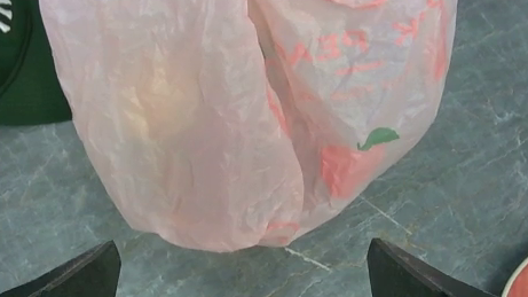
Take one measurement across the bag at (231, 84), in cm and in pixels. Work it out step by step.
Physical span ≈ 28.3 cm
Edge pixels: (62, 84), (442, 84)
Span in pixels = 442 - 62 = 380 px
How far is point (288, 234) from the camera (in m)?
0.369
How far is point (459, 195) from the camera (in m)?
0.450
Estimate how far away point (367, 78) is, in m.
0.308
